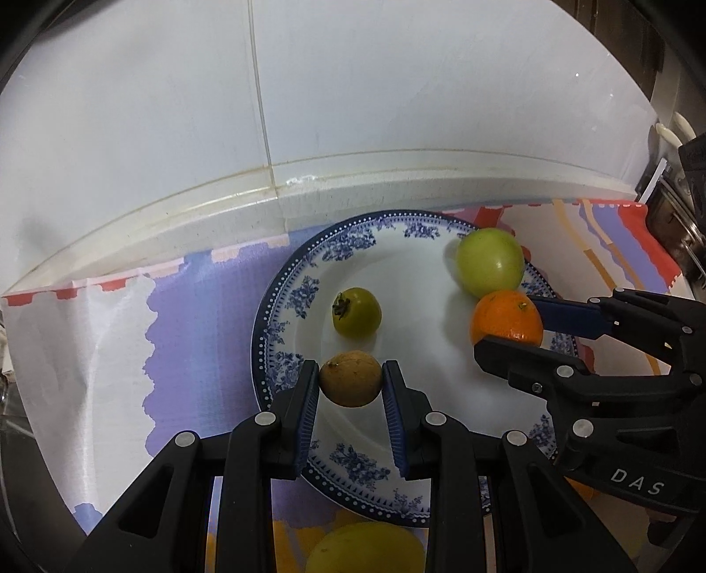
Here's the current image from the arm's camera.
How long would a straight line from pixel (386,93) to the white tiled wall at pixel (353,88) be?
24 mm
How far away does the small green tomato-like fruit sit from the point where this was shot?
145 mm
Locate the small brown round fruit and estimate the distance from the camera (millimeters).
(351,384), 107 mm
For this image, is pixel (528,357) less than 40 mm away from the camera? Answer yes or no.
No
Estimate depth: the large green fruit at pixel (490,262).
149 mm
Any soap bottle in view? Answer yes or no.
No
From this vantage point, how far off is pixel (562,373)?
70 mm
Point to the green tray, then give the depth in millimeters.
Not visible
